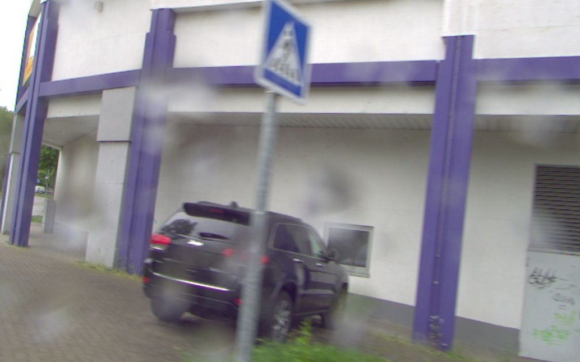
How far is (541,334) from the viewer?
11490 millimetres

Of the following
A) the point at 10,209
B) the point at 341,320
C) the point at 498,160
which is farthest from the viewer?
the point at 10,209

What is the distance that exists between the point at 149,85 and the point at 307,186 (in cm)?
450

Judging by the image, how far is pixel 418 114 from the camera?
11223 millimetres

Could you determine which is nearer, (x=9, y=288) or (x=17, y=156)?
(x=9, y=288)

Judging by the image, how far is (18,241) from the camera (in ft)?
50.0

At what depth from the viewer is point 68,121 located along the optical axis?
15.9 m

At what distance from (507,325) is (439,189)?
11.6ft

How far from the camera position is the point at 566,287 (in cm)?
1148

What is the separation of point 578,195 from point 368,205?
4.25 meters

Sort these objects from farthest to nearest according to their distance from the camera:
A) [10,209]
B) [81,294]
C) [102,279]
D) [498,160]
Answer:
1. [10,209]
2. [498,160]
3. [102,279]
4. [81,294]

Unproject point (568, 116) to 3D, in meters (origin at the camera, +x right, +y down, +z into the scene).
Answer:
(4.90, -1.08, 10.32)

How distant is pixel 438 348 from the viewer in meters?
10.0

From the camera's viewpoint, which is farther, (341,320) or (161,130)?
(161,130)

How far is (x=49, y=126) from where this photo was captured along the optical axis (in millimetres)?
17323

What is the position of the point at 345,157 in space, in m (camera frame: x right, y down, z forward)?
(1.31, -0.53, 13.52)

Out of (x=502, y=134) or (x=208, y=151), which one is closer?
(x=502, y=134)

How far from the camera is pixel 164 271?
22.9 feet

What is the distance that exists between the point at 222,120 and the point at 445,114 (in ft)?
19.3

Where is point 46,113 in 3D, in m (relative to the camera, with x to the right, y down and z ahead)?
(-7.18, -1.92, 15.90)

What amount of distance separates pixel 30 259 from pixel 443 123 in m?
9.60

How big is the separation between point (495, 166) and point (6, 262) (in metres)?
10.6

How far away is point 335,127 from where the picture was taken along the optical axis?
1360 cm
